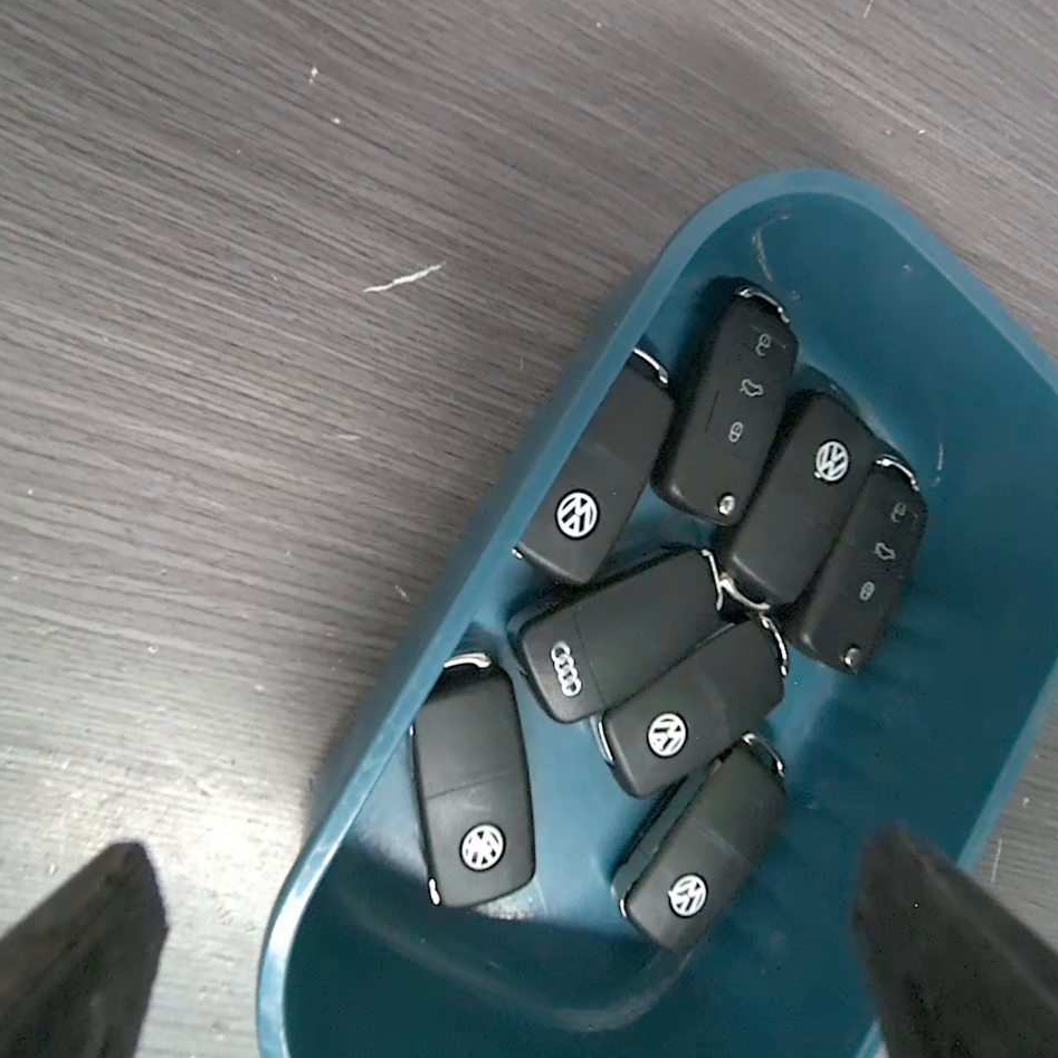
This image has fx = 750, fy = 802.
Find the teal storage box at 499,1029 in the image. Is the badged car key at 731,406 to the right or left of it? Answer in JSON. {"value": "right"}
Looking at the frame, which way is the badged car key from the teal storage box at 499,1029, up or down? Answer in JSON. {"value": "up"}
